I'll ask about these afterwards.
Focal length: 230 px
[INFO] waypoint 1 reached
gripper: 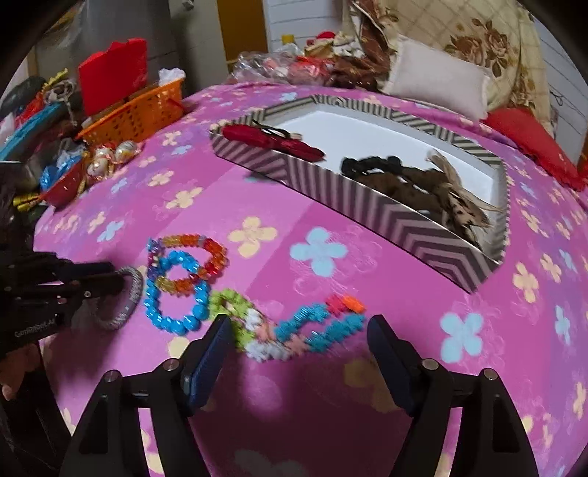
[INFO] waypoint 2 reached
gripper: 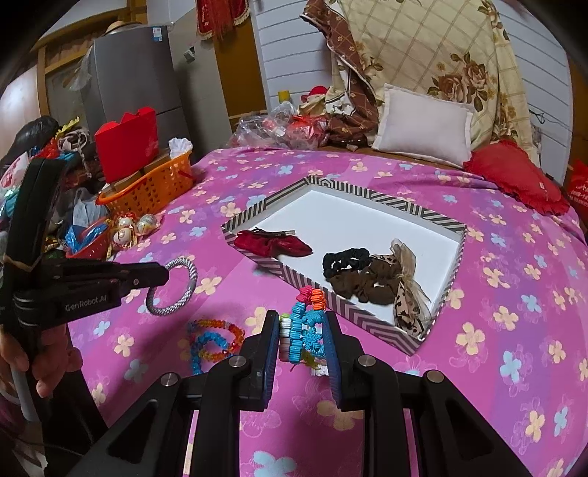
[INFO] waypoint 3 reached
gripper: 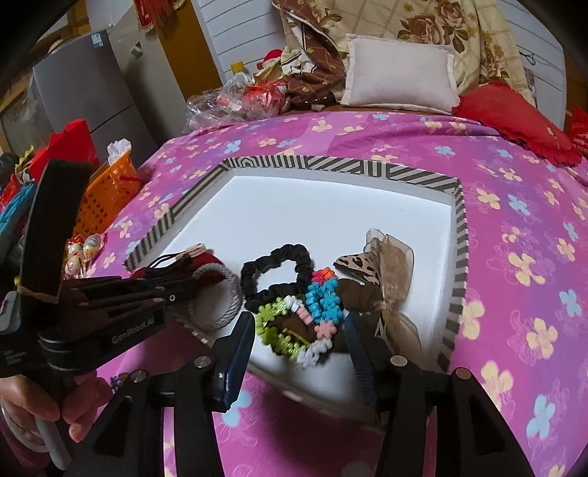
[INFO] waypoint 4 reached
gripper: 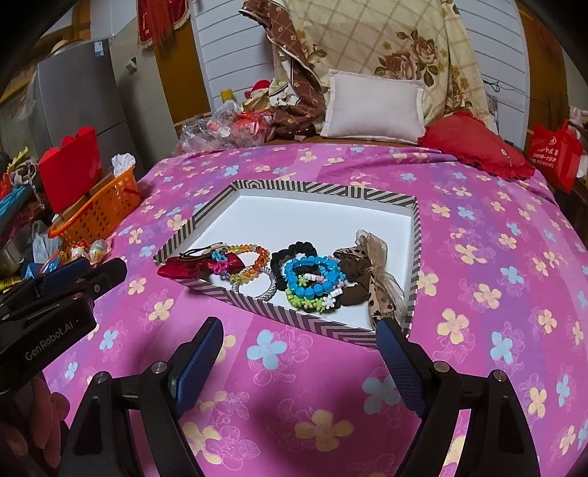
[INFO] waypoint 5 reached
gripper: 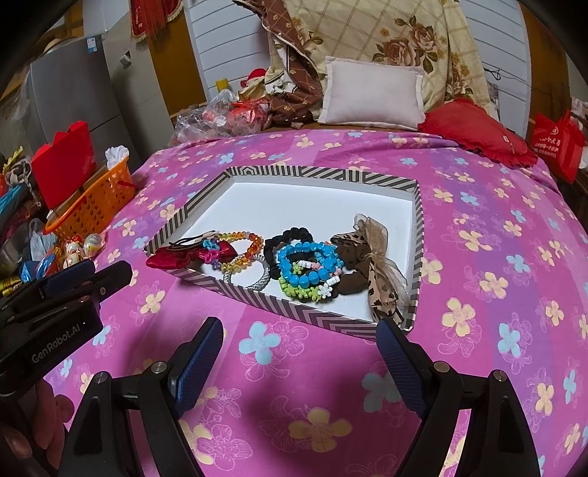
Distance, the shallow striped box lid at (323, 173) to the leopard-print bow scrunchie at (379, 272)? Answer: ~21.0 cm
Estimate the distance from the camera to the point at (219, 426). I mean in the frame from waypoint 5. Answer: ~14.5 cm
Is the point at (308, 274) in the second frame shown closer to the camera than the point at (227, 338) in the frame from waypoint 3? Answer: no
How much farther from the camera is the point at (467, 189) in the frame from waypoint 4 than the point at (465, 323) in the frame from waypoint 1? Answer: 25.7 cm
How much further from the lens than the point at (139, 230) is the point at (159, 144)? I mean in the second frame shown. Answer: ~63.3 cm
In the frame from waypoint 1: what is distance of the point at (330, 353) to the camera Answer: ~11.6 cm
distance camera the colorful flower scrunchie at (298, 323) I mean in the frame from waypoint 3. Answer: ~14.2 cm
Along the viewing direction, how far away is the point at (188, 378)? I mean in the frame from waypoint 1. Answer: ~6.6 cm
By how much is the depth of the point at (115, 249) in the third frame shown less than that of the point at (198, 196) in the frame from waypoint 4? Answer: 15.2 cm
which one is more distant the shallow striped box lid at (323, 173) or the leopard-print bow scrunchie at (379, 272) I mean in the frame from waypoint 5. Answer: the shallow striped box lid
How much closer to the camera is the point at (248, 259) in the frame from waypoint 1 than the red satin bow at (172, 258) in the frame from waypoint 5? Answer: 6.1 cm
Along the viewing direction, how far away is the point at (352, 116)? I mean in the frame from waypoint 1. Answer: ~31.7 cm
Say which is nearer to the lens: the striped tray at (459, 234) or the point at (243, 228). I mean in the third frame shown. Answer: the striped tray at (459, 234)
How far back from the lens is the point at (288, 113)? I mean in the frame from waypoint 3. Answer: ~70.1 cm
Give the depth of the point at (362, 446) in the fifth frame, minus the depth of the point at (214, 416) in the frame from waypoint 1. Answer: 2.6 cm
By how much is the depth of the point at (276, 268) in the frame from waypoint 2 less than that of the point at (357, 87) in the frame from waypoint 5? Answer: 37.8 cm
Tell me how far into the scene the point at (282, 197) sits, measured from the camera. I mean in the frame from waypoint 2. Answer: ~42.8 cm
